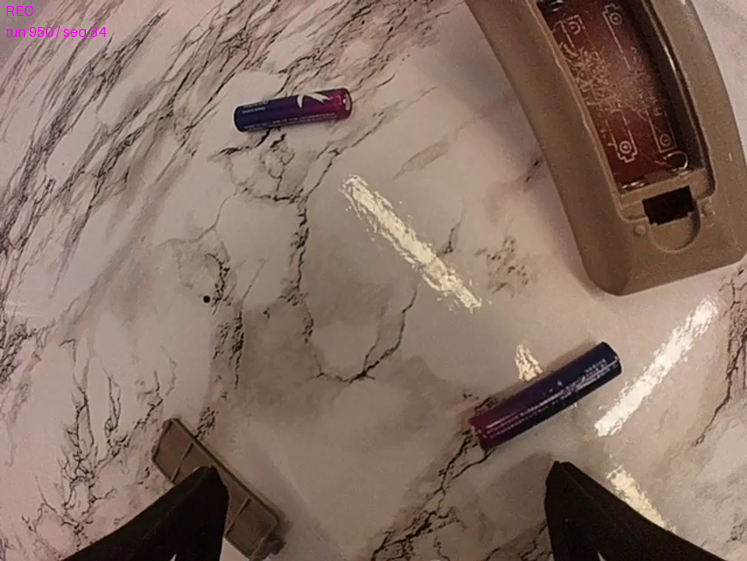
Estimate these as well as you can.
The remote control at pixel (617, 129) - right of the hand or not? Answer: yes
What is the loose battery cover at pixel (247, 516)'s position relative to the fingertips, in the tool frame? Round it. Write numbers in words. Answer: five centimetres to the left, three centimetres down and one centimetre forward
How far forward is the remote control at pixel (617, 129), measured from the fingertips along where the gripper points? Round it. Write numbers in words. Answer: two centimetres
